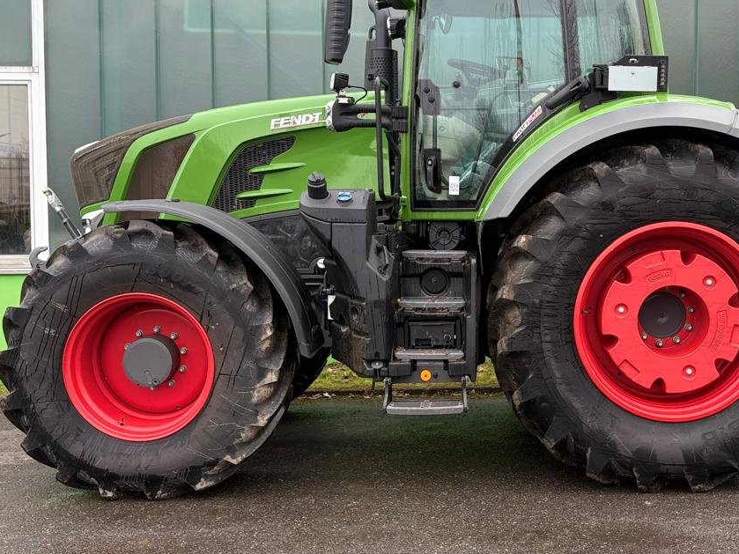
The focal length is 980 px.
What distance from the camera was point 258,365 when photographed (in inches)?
168

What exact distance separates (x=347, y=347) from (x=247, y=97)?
372 centimetres

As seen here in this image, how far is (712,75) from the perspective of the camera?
745 cm

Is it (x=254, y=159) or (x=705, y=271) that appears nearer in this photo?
(x=705, y=271)

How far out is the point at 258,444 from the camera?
14.2 feet

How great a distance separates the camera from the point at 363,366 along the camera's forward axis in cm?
438

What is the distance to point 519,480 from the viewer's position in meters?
4.47

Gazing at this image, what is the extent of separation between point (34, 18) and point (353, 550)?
18.3ft

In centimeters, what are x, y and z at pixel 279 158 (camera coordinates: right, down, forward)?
(-45, -60, 503)

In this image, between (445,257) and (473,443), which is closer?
(445,257)

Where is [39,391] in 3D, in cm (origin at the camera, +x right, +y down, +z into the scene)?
(-140, 49, 443)

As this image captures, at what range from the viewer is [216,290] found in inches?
170

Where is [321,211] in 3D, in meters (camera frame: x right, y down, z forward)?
(-0.21, -0.29, 4.42)

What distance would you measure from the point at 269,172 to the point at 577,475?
214 cm

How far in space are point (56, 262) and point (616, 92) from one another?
261 cm

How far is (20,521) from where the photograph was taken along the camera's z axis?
423 cm

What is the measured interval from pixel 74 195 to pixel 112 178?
8.64 feet

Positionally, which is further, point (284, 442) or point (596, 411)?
point (284, 442)

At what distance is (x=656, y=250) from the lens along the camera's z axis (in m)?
4.22

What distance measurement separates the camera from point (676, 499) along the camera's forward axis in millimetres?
4072

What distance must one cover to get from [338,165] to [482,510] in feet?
6.17
